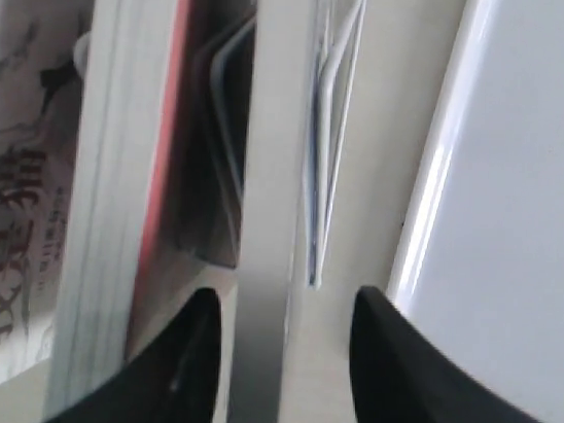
What is the depth value of the surface at [385, 379]?
Answer: That's 0.091 m.
What is the depth value of the surface at [498, 168]?
Answer: That's 0.295 m.
What is the depth value of the surface at [165, 396]?
Answer: That's 0.075 m.
What is the depth value of the surface at [557, 261]?
Answer: That's 0.295 m.
